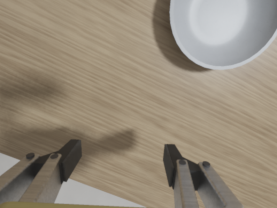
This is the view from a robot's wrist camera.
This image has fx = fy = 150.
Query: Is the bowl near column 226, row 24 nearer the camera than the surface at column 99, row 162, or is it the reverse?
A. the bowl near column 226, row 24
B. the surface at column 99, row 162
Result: A. the bowl near column 226, row 24
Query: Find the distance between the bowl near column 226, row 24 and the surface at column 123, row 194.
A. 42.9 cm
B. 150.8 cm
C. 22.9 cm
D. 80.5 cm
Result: C. 22.9 cm
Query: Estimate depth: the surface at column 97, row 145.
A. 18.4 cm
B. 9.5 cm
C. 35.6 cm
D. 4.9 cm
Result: A. 18.4 cm
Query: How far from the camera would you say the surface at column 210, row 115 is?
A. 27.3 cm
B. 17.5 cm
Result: B. 17.5 cm
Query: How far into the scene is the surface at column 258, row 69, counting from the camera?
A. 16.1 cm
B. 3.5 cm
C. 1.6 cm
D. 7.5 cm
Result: A. 16.1 cm
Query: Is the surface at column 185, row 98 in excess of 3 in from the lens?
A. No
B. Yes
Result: B. Yes
